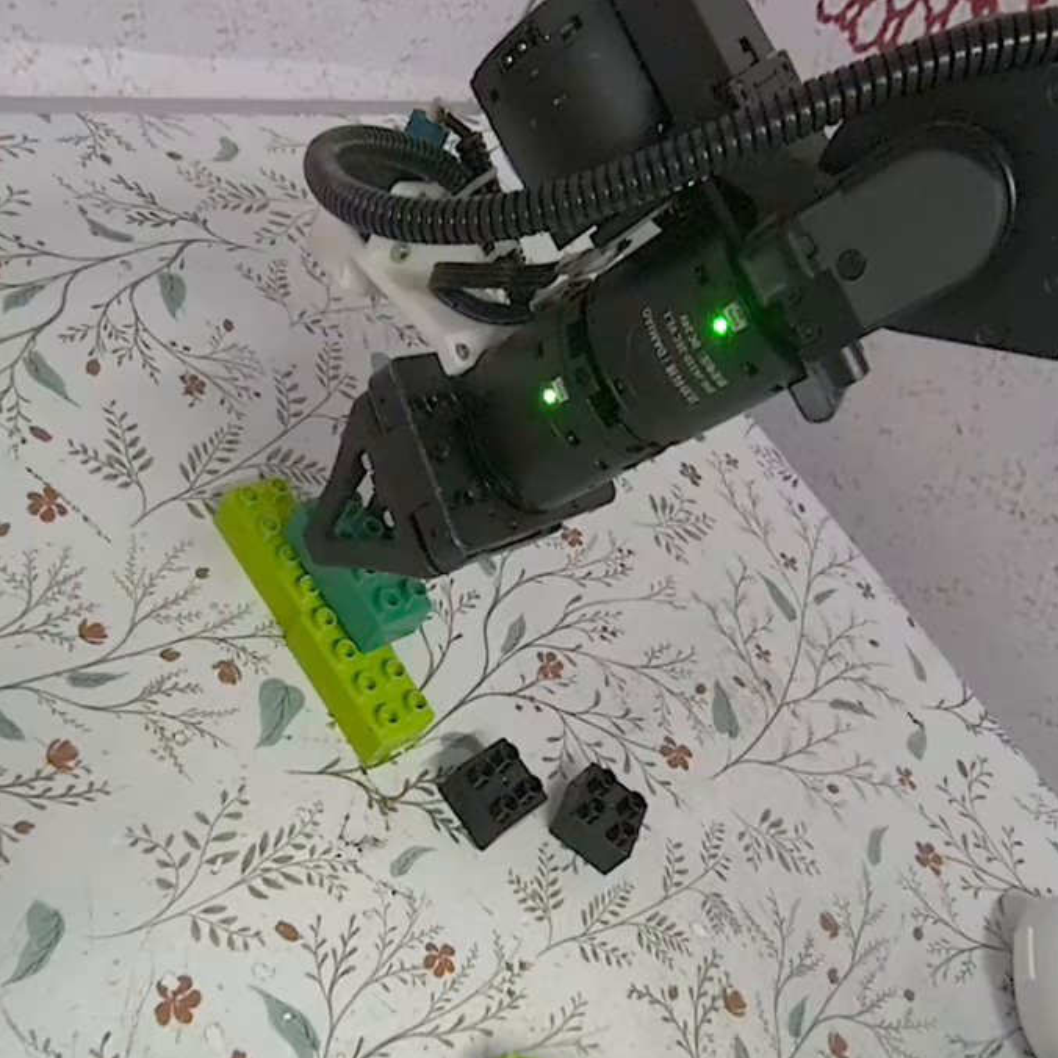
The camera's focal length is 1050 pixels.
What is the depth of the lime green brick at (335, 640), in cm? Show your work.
Physical size ~ 13.0 cm
Edges: (236, 488), (404, 747)
Size in pixels = sqrt((404 - 236)**2 + (747 - 488)**2) = 309 px
Distance = focal length * physical size / size in pixels = 1050 * 13.0 / 309 = 44.2 cm
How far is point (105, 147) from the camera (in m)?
0.575
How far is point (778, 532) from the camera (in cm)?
66.2
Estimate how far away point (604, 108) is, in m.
0.282
